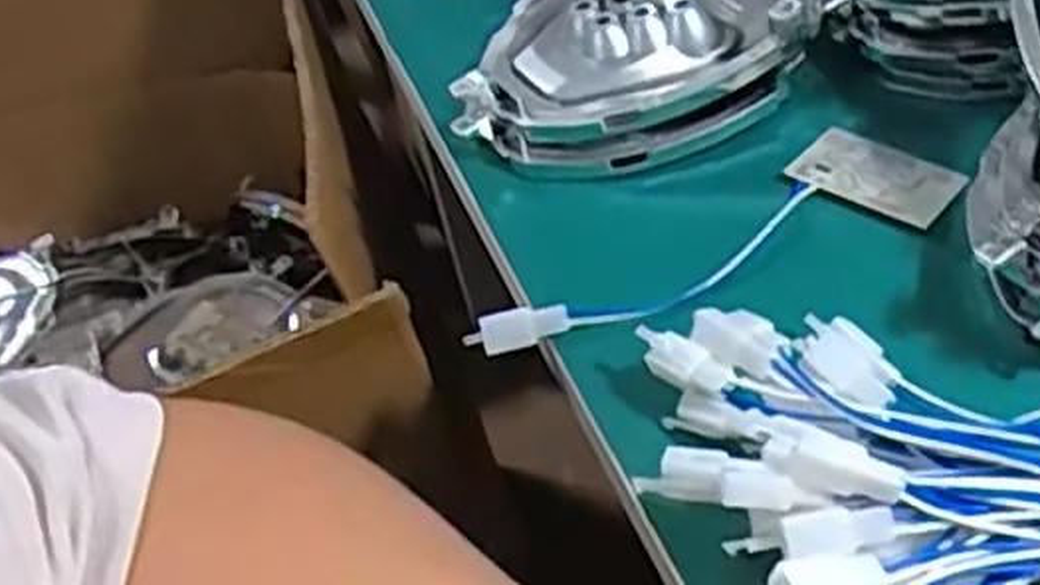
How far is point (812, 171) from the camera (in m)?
0.413
